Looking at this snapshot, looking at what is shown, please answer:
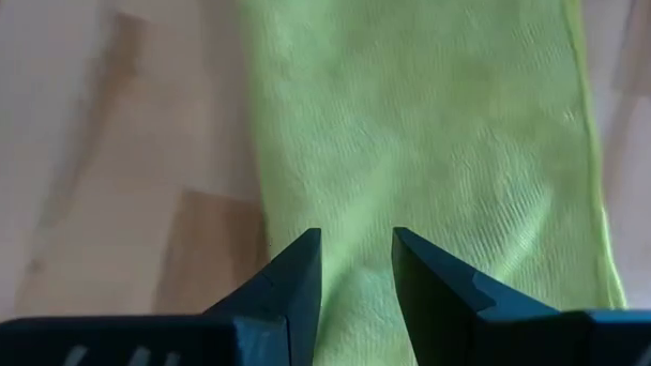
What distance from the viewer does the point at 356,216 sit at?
0.150m

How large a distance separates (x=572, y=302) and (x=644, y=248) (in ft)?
0.147

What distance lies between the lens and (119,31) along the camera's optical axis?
0.463ft

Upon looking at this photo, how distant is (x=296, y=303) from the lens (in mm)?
63

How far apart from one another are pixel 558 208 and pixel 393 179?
0.080m

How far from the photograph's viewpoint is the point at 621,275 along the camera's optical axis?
163 millimetres

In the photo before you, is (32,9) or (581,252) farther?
(581,252)

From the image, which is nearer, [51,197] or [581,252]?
[51,197]

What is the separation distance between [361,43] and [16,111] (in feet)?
0.469

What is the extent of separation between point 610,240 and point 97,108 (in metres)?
0.236

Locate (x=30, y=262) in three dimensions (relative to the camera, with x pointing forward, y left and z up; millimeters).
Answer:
(136, 117, -32)

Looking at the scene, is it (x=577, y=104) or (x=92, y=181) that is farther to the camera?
(x=577, y=104)

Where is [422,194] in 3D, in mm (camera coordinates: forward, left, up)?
(154, -43, -5)

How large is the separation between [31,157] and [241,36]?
3.81 inches

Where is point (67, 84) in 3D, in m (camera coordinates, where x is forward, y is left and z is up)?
(0.139, 0.104, 0.040)

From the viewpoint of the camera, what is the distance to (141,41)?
0.142m

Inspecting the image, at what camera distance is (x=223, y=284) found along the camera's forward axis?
5.65 inches

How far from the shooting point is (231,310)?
0.192ft

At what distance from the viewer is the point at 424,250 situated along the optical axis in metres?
0.086

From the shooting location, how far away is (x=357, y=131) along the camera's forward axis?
0.496ft

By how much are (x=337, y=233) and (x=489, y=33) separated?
0.377ft
